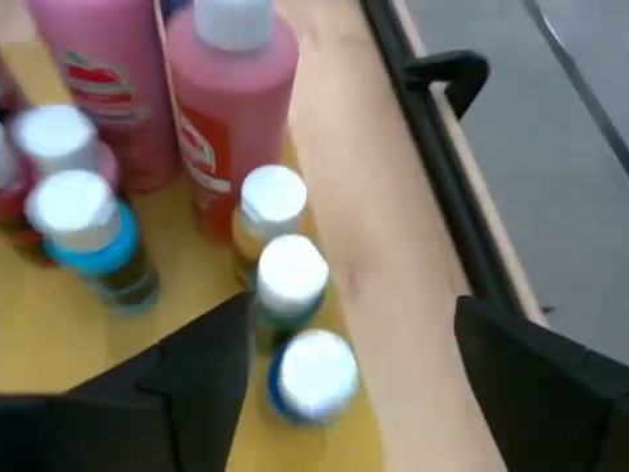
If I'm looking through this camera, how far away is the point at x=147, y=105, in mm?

216 millimeters

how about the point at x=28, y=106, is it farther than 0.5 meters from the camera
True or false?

false

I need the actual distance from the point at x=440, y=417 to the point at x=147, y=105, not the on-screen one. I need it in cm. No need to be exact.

24 centimeters

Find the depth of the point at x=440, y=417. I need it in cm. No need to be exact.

25 centimeters

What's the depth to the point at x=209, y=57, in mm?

155 millimeters

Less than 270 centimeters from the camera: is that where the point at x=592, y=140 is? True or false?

true

